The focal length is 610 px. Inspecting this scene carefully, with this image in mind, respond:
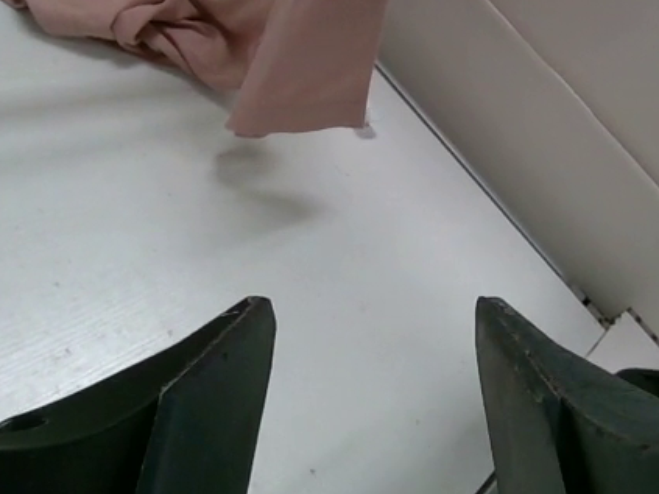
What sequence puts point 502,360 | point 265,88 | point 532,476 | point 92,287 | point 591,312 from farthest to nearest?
point 591,312 > point 265,88 > point 92,287 > point 502,360 > point 532,476

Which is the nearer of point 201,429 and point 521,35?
point 201,429

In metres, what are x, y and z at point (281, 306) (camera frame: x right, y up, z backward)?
(-0.039, -0.049, -0.514)

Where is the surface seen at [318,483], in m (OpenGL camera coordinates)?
(-0.007, -0.168, -0.437)

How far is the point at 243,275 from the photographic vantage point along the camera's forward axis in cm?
51.6

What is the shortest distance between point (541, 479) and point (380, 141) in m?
0.644

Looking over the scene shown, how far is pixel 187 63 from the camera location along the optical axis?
61.1cm

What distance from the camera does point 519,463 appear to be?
100mm

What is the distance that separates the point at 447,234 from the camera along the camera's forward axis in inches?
26.19

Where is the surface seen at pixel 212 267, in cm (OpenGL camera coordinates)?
(-9.3, -1.6, -50.7)

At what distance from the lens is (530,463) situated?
0.302 ft

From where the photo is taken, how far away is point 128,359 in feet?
1.421

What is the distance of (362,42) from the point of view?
1.596ft

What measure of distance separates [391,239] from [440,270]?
0.060 meters

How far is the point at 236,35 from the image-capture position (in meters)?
0.635

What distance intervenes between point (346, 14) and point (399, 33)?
383 mm

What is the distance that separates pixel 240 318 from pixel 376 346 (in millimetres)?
415

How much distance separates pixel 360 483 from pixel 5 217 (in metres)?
0.319

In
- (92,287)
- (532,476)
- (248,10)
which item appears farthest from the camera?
(248,10)

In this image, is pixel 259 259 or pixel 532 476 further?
pixel 259 259

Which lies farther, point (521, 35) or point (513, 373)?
point (521, 35)

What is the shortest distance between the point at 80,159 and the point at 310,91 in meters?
0.194

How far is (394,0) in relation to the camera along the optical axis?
81.5 centimetres
